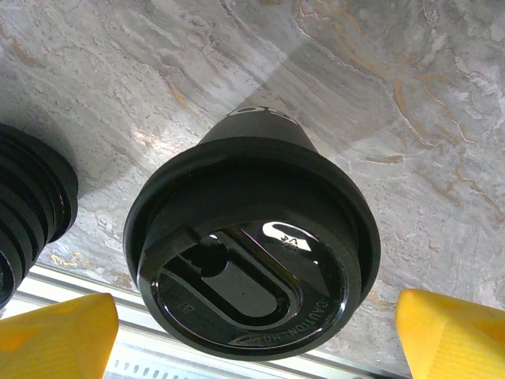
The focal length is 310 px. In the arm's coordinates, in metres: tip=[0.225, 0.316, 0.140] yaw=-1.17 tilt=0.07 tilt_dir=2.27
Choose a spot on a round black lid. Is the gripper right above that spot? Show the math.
Round black lid: pixel (251, 261)
Spot straight below the gripper: (257, 296)
Gap right in the image ≈ -0.002 m
Gap up in the image ≈ 0.014 m
Image right, in the arm's axes = (cos(yaw), sin(yaw)) = (cos(-1.17), sin(-1.17)) = (0.390, -0.921)
Image up, in the arm's axes = (-sin(yaw), cos(yaw)) = (0.921, 0.390)
Move = gap right × image right + gap up × image up = -0.002 × (0.390, -0.921) + 0.014 × (0.921, 0.390) = (0.012, 0.007) m
New position = tip + move = (0.225, 0.316) + (0.012, 0.007) = (0.237, 0.323) m
Distance to move = √(0.012² + 0.007²) = 0.014 m
Lined up (within 0.02 m)? 0.014 < 0.02, so yes
